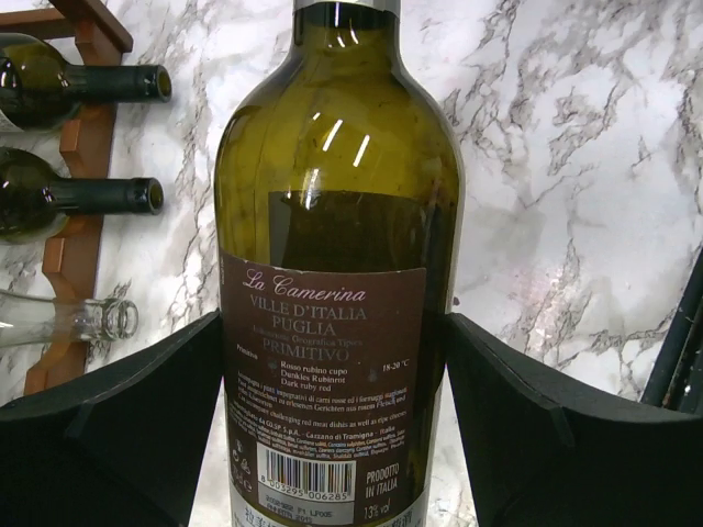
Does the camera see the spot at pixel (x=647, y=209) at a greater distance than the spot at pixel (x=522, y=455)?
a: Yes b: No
a
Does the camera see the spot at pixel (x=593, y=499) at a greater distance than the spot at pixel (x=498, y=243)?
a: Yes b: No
b
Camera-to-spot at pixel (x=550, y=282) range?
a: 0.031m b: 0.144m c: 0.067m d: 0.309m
d
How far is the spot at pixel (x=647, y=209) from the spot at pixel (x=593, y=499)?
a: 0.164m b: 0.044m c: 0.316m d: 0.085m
c
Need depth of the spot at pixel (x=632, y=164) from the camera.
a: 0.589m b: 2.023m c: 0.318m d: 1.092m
c
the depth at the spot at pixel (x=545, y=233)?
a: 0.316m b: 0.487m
a
